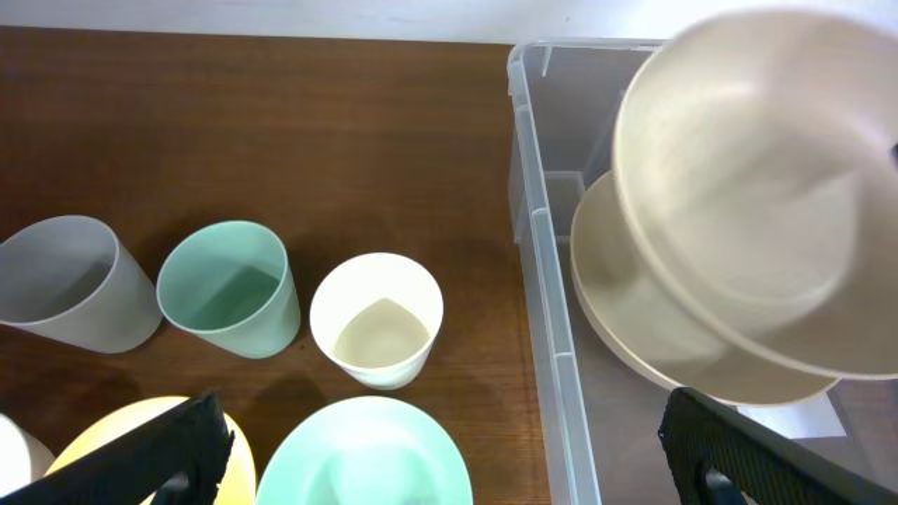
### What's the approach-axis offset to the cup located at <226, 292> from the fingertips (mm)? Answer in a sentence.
The gripper's remaining advance to be level with the cup located at <226, 292> is 218 mm.

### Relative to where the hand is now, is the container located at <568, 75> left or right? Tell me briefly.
The container located at <568, 75> lies to the gripper's right.

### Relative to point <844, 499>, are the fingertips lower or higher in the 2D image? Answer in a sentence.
In the 2D image, the fingertips appear higher than point <844, 499>.

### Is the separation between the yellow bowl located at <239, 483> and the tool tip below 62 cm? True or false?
True

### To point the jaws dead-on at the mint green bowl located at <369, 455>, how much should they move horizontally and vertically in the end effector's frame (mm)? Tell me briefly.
Go 53 mm left and 181 mm down.

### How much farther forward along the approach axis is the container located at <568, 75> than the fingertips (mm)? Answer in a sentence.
Projected onto the approach axis, the distance from the fingertips to the container located at <568, 75> comes to 293 mm.

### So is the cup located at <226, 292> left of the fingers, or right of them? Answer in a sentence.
The lateral correction needed for the cup located at <226, 292> is to the left.

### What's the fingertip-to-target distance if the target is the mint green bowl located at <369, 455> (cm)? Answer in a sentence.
The distance from the fingertips to the mint green bowl located at <369, 455> is 23.6 cm.

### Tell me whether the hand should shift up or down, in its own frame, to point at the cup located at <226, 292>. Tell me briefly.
Move down.

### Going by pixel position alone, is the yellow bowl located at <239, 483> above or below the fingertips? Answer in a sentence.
In the photo, the yellow bowl located at <239, 483> is below the fingertips.

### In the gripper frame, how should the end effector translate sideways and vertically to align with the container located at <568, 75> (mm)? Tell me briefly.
Move the gripper 89 mm right and 43 mm up.

